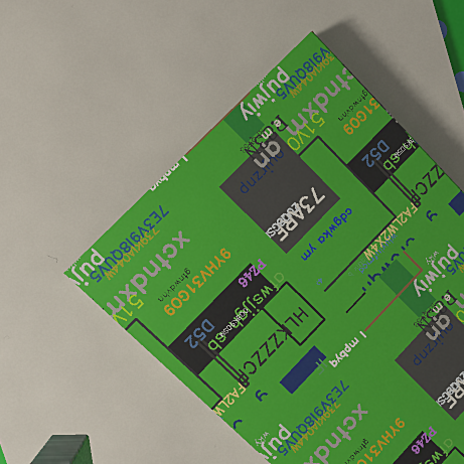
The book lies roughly 12.7 centimeters from the fingertips.
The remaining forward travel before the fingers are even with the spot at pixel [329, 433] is 10.6 centimeters.
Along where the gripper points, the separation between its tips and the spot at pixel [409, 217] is 13.7 centimeters.
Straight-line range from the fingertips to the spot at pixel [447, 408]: 15.8 centimeters.
